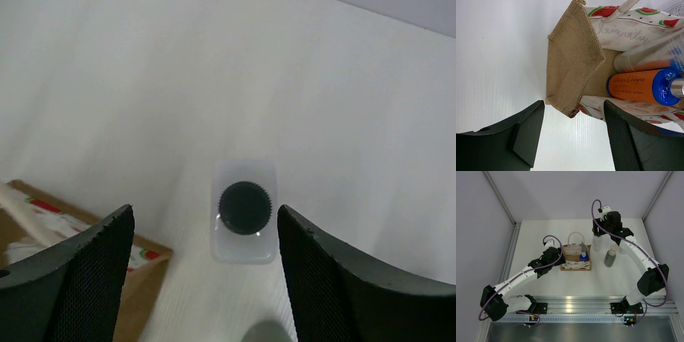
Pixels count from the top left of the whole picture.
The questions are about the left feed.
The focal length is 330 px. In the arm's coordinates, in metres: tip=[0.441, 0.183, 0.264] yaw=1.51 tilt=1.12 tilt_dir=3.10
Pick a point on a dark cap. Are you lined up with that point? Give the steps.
Dark cap: at (245, 210)
Going straight down, the gripper lands at: (210, 224)
Error right in the image ≈ 0.024 m
Error up in the image ≈ 0.007 m
Image right, in the arm's axes = (cos(yaw), sin(yaw)) = (cos(1.51), sin(1.51)) = (0.061, 0.998)
Image up, in the arm's axes = (-sin(yaw), cos(yaw)) = (-0.998, 0.061)
Move = error right × image right + error up × image up = 0.024 × (0.061, 0.998) + 0.007 × (-0.998, 0.061) = (-0.006, 0.024) m
New position = tip + move = (0.441, 0.183) + (-0.006, 0.024) = (0.435, 0.207) m
Length of the move = √((-0.006)² + 0.024²) = 0.025 m
Lined up (within 0.02 m)? 0.025 ≥ 0.02, so no
